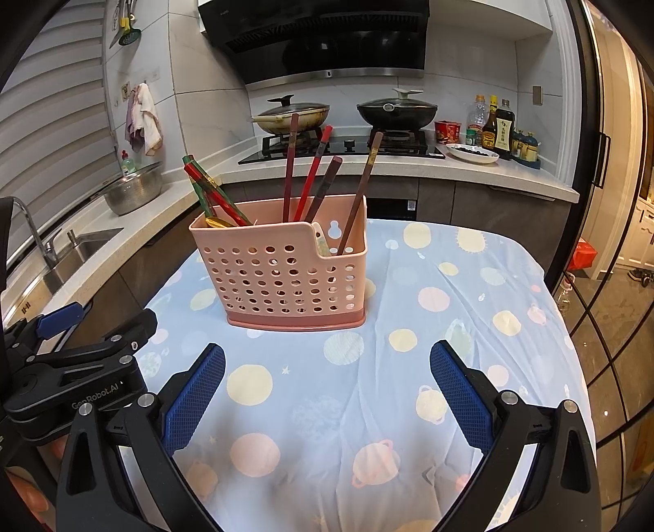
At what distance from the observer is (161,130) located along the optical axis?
708mm

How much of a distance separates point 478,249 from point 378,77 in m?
1.055

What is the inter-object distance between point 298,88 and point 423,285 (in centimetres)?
122.7

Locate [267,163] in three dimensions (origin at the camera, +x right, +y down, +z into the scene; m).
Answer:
(-0.215, -0.387, 0.806)

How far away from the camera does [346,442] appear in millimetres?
196

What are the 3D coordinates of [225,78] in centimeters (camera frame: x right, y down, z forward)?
(-49.5, -93.6, 86.2)

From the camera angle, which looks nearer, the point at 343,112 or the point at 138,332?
the point at 138,332

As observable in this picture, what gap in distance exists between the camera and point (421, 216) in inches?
30.76

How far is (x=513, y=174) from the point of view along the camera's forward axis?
615 millimetres

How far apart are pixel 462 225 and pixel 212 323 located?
0.789 meters

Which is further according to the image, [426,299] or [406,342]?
[426,299]

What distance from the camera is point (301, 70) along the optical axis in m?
0.917

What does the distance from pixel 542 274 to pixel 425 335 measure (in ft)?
1.007

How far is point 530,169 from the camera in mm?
716

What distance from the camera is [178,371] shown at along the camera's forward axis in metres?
0.261

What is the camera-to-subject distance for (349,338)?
0.967 feet

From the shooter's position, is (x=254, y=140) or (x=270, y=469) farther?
(x=254, y=140)
